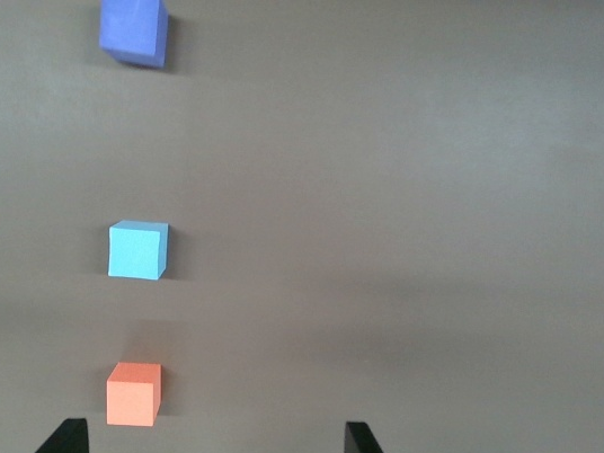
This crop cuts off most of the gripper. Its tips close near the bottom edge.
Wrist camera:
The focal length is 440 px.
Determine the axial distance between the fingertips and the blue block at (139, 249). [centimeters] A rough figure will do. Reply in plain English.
Something like 36 cm.

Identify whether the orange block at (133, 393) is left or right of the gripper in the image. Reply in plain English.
Looks like left.

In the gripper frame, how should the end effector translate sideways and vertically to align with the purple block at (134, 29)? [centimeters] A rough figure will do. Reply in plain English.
Shift 11 cm left and 28 cm up.

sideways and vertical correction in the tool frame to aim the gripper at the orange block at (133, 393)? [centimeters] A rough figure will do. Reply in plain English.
Go 14 cm left and 14 cm down.

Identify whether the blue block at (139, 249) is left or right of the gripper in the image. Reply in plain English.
The blue block at (139, 249)? left.

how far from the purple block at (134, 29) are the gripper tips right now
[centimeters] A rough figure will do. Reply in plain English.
45 cm, roughly.

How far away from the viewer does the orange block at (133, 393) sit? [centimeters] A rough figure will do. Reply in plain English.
Roughly 57 cm.

